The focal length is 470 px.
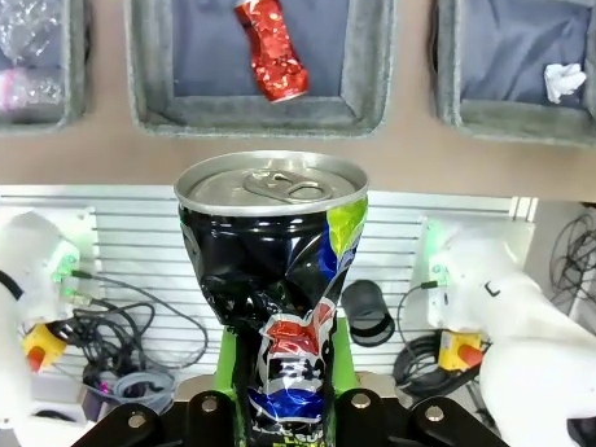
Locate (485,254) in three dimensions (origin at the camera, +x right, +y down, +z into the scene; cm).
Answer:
(32.4, 5.3, 76.9)

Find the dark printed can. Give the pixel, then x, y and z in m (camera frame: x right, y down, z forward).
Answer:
(277, 298), at (-0.005, 0.019, 0.116)

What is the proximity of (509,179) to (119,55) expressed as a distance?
562mm

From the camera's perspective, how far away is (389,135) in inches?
23.76

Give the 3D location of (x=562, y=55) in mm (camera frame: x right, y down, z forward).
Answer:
(378, -235, 562)

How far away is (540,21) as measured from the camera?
0.540 m

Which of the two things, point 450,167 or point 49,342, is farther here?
point 49,342

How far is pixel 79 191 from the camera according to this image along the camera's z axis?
0.741 metres

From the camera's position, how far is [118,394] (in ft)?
2.932

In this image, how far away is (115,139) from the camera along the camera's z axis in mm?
572

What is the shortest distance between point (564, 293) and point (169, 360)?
1730mm

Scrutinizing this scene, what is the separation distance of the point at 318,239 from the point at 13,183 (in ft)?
2.047

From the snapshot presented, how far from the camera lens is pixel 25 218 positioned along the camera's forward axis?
2.417ft

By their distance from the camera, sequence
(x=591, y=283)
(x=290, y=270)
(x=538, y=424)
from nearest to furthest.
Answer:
(x=290, y=270)
(x=538, y=424)
(x=591, y=283)

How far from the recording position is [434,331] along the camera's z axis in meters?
0.926

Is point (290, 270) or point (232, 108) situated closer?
point (290, 270)

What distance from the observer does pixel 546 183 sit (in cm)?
65.2

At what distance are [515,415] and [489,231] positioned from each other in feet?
1.255
